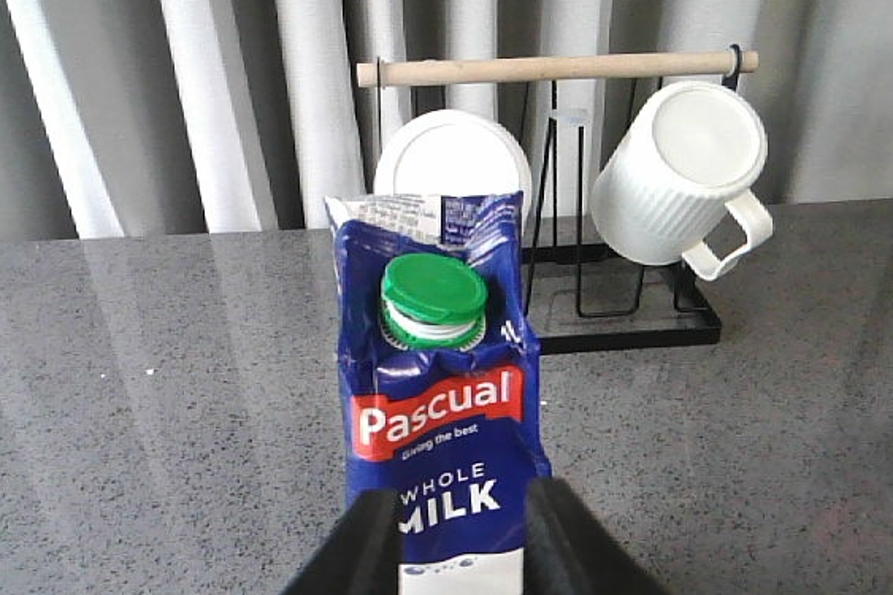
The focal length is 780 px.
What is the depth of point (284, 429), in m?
0.455
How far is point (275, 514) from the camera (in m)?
0.401
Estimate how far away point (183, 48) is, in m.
0.575
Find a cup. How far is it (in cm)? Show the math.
Location: (682, 168)
Opposite edges: (648, 264), (747, 105)
Size in the image = √((747 − 648)² + (264 − 105)²) = 187 px
Real size ≈ 11.1 cm
Depth = focal length × real size / size in the image = 780 × 11.1 / 187 = 46.3 cm
